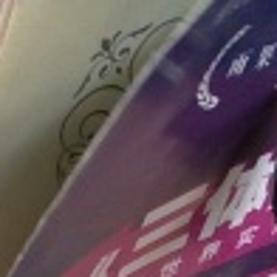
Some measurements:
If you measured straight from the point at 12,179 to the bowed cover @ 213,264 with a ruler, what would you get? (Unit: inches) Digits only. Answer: 2.1
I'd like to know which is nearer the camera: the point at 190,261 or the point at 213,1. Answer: point at 213,1
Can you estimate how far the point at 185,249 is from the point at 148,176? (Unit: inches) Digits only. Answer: 0.9
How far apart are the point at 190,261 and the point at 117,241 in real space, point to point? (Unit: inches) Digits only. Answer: 0.9
